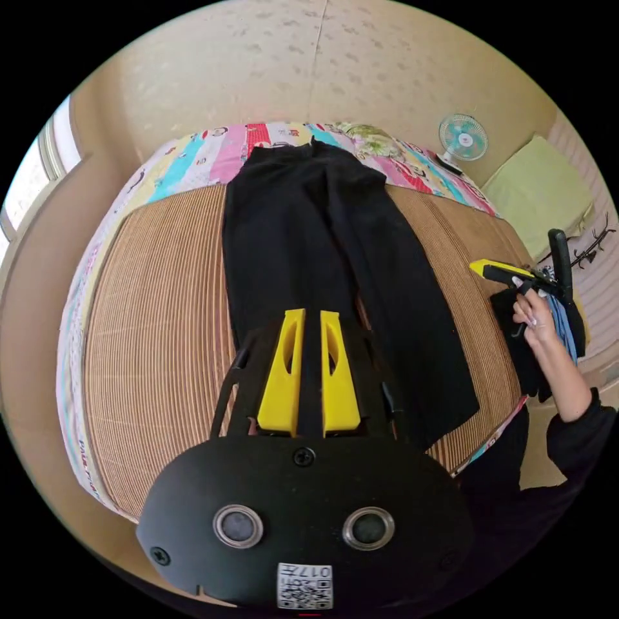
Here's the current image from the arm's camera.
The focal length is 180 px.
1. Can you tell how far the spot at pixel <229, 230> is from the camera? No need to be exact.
About 295 mm.
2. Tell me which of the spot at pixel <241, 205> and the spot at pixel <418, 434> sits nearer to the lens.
The spot at pixel <418, 434> sits closer.
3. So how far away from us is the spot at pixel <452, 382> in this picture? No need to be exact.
About 245 mm from the camera.
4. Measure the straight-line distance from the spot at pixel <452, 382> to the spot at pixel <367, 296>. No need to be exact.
Roughly 213 mm in a straight line.
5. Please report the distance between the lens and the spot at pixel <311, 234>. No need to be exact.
The depth is 304 mm.
